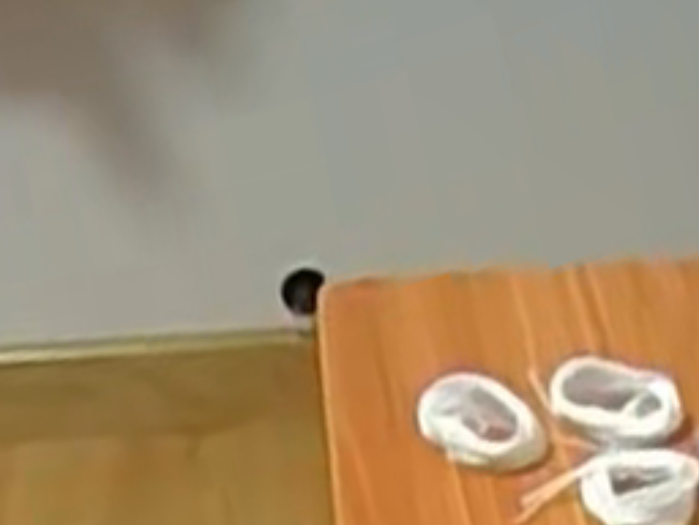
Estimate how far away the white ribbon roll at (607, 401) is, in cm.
56.0
